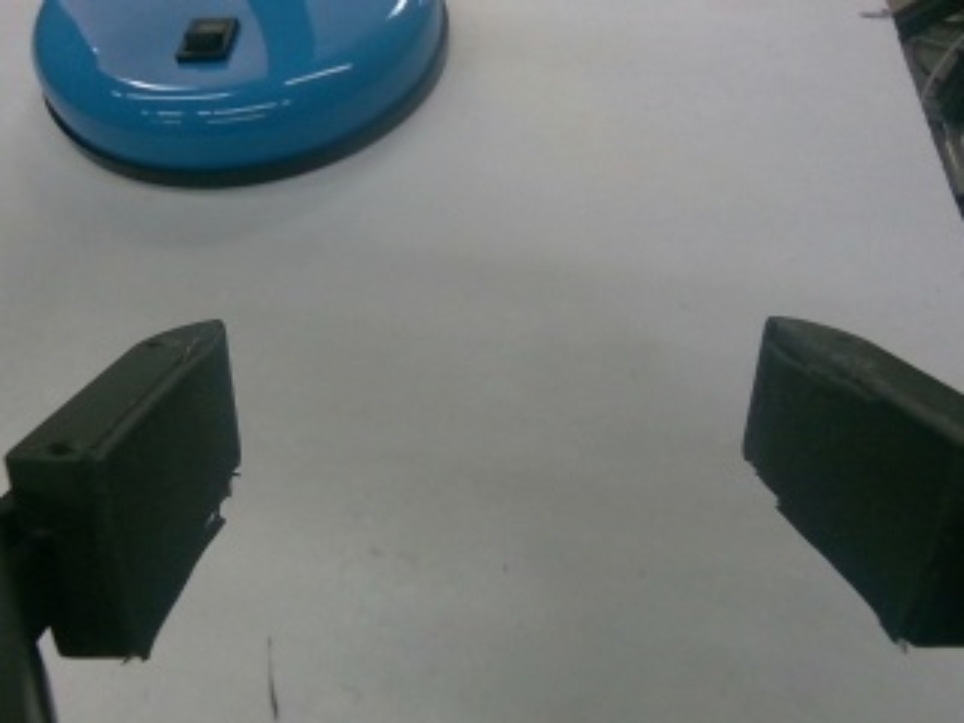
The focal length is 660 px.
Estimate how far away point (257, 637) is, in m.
0.13
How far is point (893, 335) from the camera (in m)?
0.16
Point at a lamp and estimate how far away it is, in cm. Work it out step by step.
Location: (239, 76)
Endpoints: (43, 93), (426, 93)
Size in the image = 426 - 43 = 383 px
Real size ≈ 12.1 cm
Depth = focal length * real size / size in the image = 660 * 12.1 / 383 = 20.9 cm
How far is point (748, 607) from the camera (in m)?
0.13
